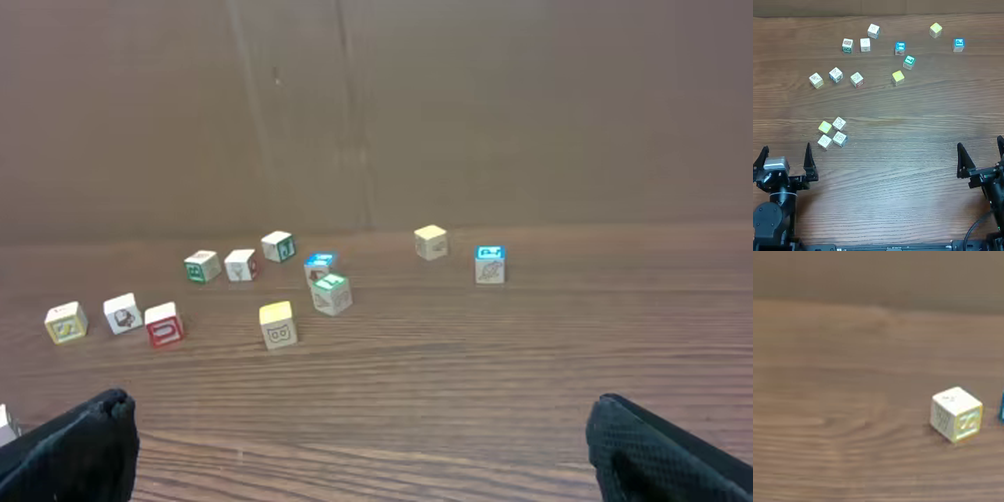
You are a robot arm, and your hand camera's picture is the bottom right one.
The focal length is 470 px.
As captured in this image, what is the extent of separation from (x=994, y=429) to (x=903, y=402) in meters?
0.087

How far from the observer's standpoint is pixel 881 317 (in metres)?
0.592

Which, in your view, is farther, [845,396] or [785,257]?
[785,257]

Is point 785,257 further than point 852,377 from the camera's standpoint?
Yes

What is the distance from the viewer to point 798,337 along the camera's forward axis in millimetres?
541

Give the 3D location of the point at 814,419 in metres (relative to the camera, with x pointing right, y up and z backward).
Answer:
(-0.055, -0.037, -0.408)

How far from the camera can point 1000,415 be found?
1.325ft

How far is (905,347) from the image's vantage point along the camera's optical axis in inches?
20.60

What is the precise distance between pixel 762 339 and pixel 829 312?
0.348ft

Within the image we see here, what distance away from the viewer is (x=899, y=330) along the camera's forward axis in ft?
1.835

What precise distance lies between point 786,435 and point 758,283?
1.111 feet

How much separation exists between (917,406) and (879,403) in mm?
34

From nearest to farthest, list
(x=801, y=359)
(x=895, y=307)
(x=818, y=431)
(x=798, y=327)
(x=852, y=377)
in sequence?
(x=818, y=431) < (x=852, y=377) < (x=801, y=359) < (x=798, y=327) < (x=895, y=307)

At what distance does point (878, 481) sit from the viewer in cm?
34.4

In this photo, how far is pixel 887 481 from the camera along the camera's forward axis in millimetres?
344

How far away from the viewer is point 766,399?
0.434 meters

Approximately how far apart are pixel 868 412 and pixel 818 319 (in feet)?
0.682

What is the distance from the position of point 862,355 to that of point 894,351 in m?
0.035

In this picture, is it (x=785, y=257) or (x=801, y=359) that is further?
(x=785, y=257)

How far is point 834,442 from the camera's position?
0.381 metres

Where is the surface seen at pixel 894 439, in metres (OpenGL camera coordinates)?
(0.014, -0.052, -0.385)

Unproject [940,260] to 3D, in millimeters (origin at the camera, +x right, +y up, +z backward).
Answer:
(80, 149, -593)

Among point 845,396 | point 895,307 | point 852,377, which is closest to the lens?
point 845,396
